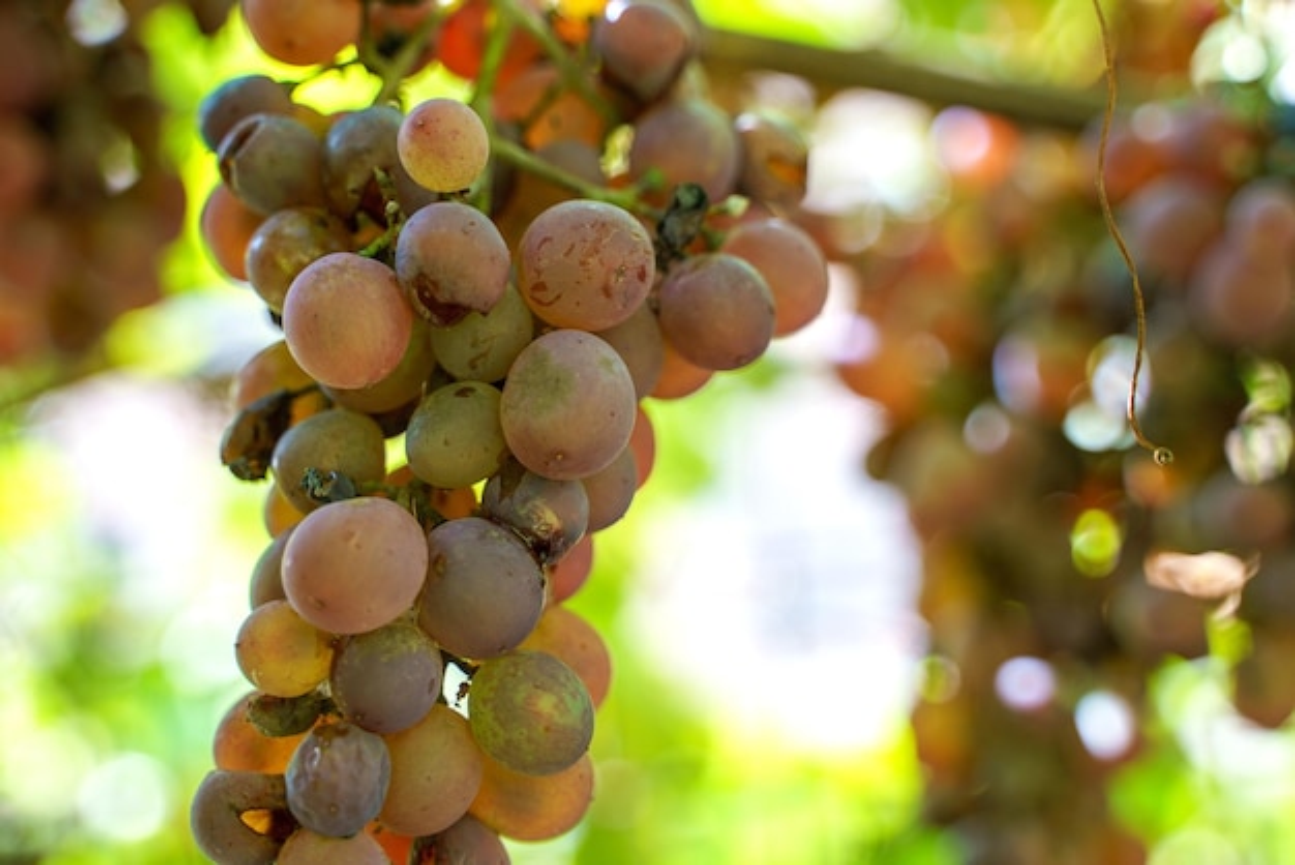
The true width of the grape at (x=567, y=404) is 2 centimeters.
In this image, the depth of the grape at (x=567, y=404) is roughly 26 centimeters.
